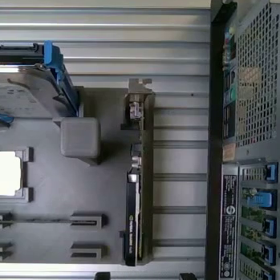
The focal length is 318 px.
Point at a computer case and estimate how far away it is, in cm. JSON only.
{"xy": [243, 150], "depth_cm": 29.6}
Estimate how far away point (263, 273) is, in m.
0.244
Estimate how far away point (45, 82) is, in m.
0.246
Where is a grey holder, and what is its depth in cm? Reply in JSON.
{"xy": [50, 189], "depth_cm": 37.3}
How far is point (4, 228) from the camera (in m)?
0.373
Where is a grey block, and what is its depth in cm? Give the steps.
Pixel: (81, 139)
Opposite edges: (79, 117), (81, 159)
Apparent size = √((81 − 79)² + (159 − 117)²) = 42 px
Actual size ≈ 3.1 cm
Depth = focal length × actual size ÷ apparent size = 318 × 3.1 ÷ 42 = 23.5 cm
